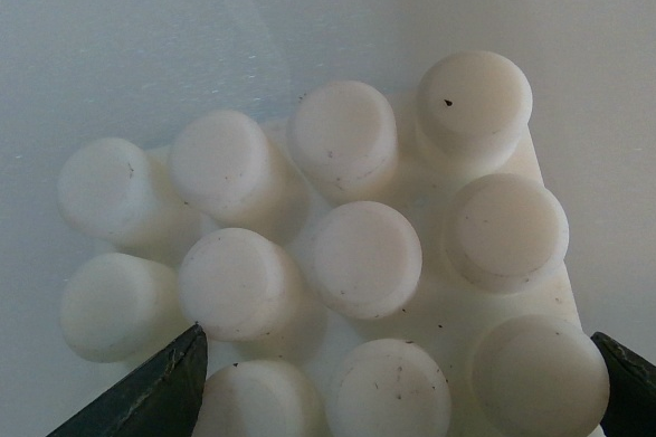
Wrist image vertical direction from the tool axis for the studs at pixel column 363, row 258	Up
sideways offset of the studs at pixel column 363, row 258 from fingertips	Left 0.7 cm
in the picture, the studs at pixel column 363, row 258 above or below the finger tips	Above
